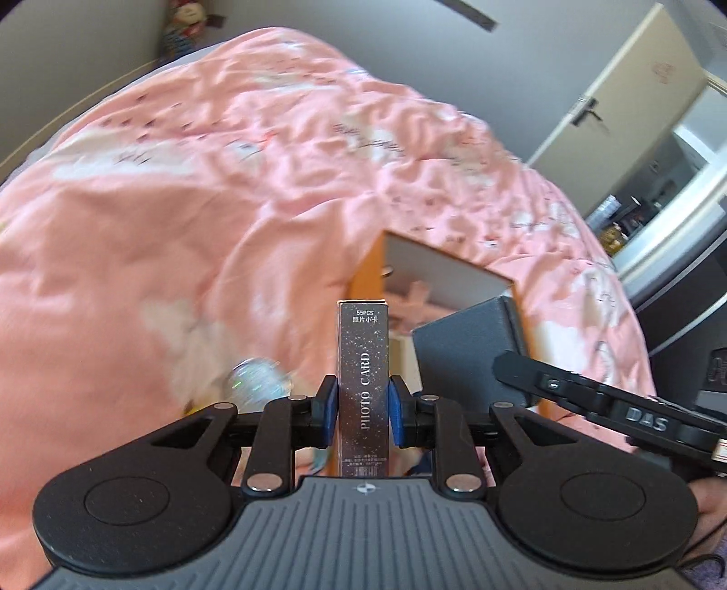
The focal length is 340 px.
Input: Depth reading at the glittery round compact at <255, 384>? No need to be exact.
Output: 31 cm
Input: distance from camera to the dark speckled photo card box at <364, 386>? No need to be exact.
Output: 15 cm
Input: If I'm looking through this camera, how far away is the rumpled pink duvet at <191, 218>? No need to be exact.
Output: 33 cm
